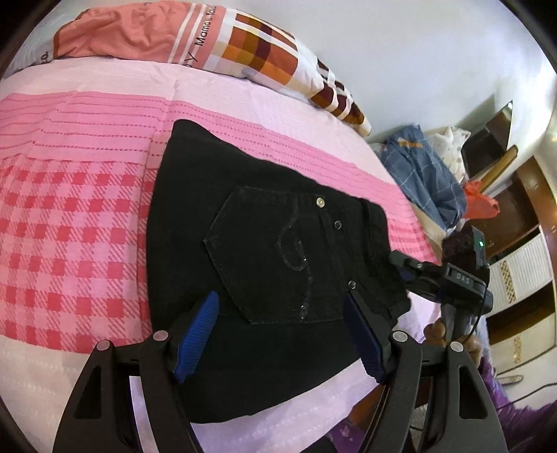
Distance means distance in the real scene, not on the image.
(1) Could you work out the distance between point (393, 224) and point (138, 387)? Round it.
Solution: Looks like 20 inches.
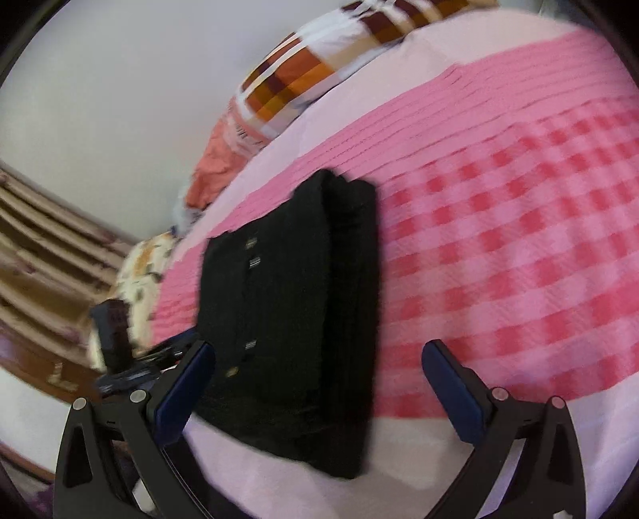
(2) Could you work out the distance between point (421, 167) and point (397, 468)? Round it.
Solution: Looks like 8 inches.
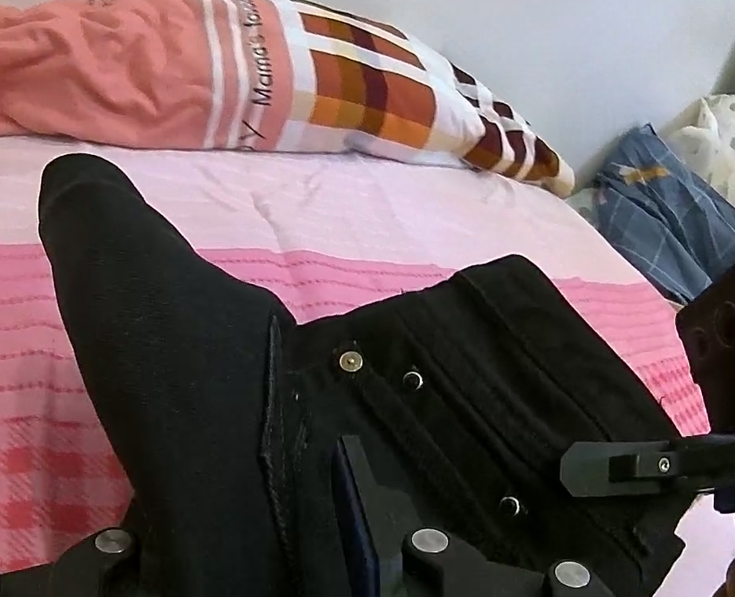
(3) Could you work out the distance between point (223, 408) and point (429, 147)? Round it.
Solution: Looks like 20 inches.
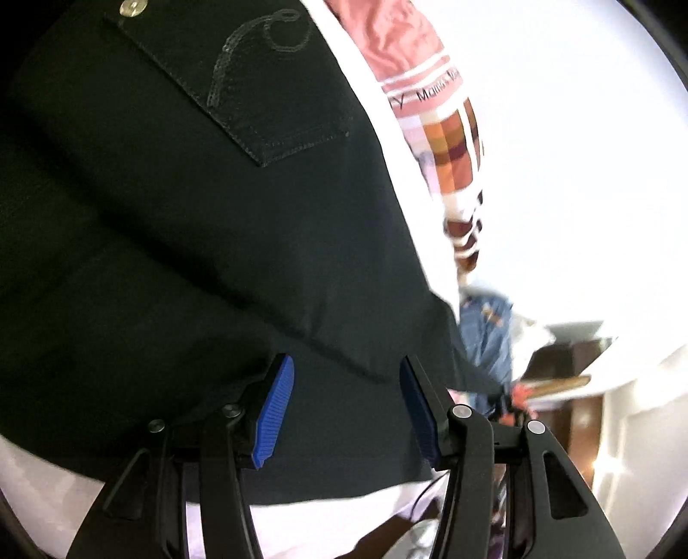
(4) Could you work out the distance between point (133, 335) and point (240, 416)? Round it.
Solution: Looks like 2 inches.
